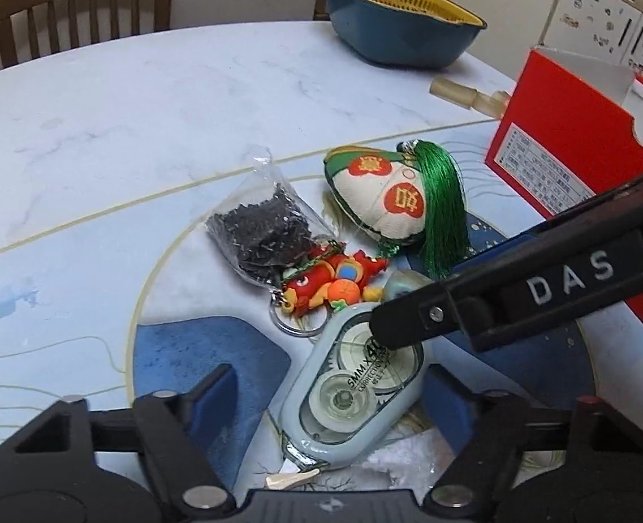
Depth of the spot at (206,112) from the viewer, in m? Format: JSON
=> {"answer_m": 0.317}
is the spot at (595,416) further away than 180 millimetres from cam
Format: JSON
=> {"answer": false}
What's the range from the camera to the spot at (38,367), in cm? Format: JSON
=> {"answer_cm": 15.8}
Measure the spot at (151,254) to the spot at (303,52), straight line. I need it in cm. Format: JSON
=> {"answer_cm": 32.7}
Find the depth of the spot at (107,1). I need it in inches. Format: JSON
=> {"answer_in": 32.1}
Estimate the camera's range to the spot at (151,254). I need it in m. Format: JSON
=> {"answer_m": 0.213}
